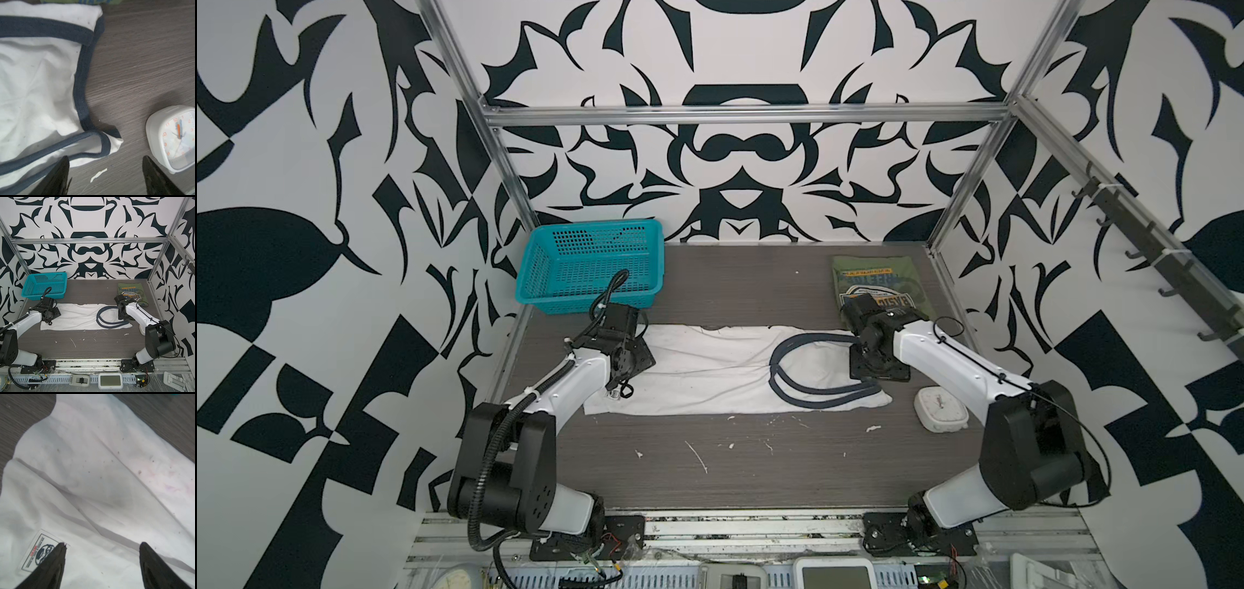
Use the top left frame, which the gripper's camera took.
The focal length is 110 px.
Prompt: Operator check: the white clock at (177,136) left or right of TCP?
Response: Right!

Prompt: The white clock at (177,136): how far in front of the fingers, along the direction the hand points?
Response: Estimated 0.070 meters.

